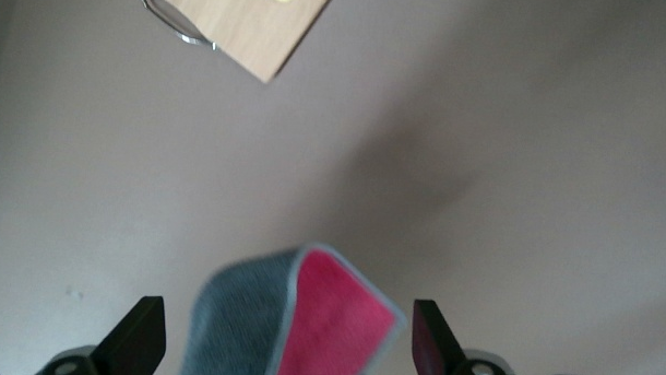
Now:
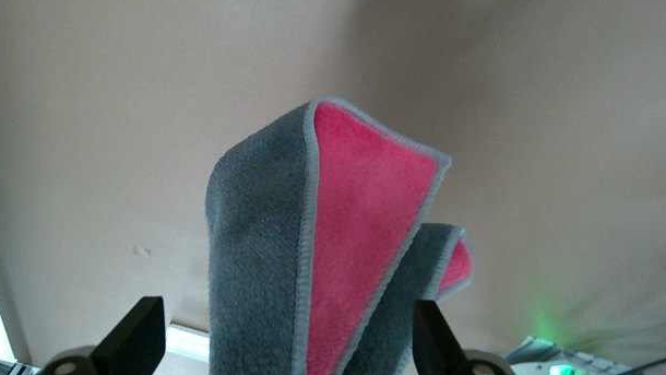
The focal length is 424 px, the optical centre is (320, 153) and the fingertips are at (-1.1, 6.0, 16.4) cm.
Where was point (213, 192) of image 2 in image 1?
[203, 301]
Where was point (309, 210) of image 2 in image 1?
[275, 360]
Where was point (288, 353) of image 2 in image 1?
out of view
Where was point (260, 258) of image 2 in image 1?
out of view
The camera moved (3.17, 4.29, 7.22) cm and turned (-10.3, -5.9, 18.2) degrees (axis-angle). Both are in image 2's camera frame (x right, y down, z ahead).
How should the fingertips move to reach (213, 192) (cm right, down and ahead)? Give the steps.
Same point in image 1: (203, 301)
Lens distortion: small
With the camera's turn undone = (203, 301) rotated by (10.3, 5.9, -18.2) degrees = (289, 239)
Parallax in x = 289 − 213 = 76 px
Pixels from centre = 289 − 320 = -31 px
Depth = (focal length × move right − pixels from centre × move ahead) ÷ parallax = (424 × 3.17 − (-31) × 7.22) ÷ 76 = (1344.08 − (-223.82)) ÷ 76 = 1567.9 ÷ 76 = 20.6 cm
Right of the camera = (x − centre x) × depth ÷ focal length = (213 − 320) × 20.6 ÷ 424 = -5.2 cm
Down from the camera = (y − centre y) × depth ÷ focal length = (192 − 153) × 20.6 ÷ 424 = 1.9 cm
Offset = (right, down, depth) − fingertips = (-5.2, 1.9, 20.6) − (-1.1, 6.0, 16.4) = (-4.1, -4.1, 4.2) cm
Between the fingers? no
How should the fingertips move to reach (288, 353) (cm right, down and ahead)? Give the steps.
Same point in image 1: out of view, so can't triangulate
Depth by eye ≈ 14.6 cm
Right of the camera = (x − centre x) × depth ÷ focal length = (288 − 320) × 14.6 ÷ 424 = -1.1 cm
Down from the camera = (y − centre y) × depth ÷ focal length = (353 − 153) × 14.6 ÷ 424 = 6.9 cm
Offset = (right, down, depth) − fingertips = (-1.1, 6.9, 14.6) − (-1.1, 6.0, 16.4) = (0.0, 0.9, -1.8) cm
Between the fingers? yes
